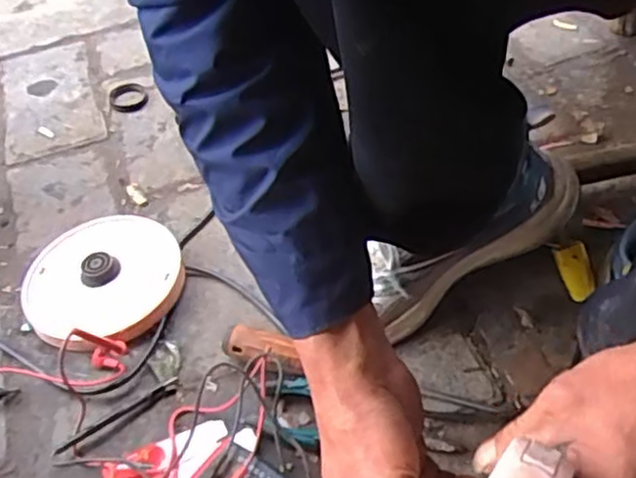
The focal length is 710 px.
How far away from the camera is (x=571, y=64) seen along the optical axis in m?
0.87

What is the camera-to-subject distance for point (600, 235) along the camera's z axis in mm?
687

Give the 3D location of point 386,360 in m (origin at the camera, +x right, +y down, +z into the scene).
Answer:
(0.041, 0.072, 0.421)

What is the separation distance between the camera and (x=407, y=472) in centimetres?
38.4

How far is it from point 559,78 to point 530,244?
352 millimetres

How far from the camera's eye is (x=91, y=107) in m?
0.88

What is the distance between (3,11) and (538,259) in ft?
4.11

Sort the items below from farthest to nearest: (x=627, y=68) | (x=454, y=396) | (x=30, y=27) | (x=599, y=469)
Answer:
(x=30, y=27)
(x=627, y=68)
(x=454, y=396)
(x=599, y=469)

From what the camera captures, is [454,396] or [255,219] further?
[454,396]

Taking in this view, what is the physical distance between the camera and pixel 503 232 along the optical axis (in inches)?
22.55

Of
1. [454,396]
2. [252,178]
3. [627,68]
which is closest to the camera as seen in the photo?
[252,178]

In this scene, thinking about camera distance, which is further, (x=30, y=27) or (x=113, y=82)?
(x=30, y=27)

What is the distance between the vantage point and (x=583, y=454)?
0.34 meters

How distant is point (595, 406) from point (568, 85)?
0.60 m

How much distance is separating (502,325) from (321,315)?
0.880 feet

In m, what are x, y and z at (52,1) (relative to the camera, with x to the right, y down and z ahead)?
(-0.538, -0.481, 1.433)

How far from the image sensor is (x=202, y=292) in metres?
0.67

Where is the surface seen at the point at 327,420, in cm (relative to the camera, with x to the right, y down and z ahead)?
(0.5, 10.3, 40.3)

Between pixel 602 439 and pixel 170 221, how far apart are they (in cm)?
50.7

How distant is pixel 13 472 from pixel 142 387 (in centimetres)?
11.4

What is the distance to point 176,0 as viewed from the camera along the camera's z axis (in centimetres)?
37.4

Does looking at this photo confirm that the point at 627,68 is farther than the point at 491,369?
Yes

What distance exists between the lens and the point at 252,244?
1.321 feet
